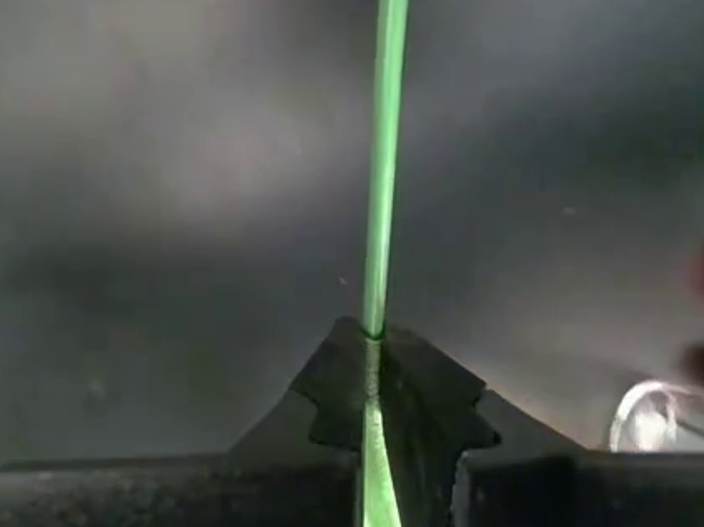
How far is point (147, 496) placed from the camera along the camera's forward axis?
3.5cm

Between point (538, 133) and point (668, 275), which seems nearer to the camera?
point (538, 133)

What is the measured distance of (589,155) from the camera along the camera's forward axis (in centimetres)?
25.7

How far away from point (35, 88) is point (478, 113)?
162 millimetres

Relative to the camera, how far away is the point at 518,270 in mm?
244

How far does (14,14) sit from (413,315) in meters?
0.169

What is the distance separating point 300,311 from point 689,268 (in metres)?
0.230

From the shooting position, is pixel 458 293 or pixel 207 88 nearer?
pixel 207 88

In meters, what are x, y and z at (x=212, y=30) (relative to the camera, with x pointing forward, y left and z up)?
(0.171, 0.045, 0.075)

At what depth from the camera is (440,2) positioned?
21.0 centimetres

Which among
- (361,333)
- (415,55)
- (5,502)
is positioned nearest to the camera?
(5,502)

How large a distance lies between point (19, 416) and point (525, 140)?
0.217 m

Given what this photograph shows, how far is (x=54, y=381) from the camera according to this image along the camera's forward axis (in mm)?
163

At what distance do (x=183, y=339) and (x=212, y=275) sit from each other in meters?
0.024

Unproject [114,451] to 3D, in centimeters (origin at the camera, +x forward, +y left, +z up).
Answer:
(17.4, 7.8, -6.1)

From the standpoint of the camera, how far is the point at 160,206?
0.562 ft

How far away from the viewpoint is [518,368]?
0.252 m

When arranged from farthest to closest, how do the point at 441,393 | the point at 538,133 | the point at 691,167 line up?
1. the point at 691,167
2. the point at 538,133
3. the point at 441,393

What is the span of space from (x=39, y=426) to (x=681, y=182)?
313 millimetres

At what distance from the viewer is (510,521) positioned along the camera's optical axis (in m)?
0.048

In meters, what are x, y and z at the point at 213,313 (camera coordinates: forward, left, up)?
(0.183, 0.047, -0.017)

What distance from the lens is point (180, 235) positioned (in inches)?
6.90
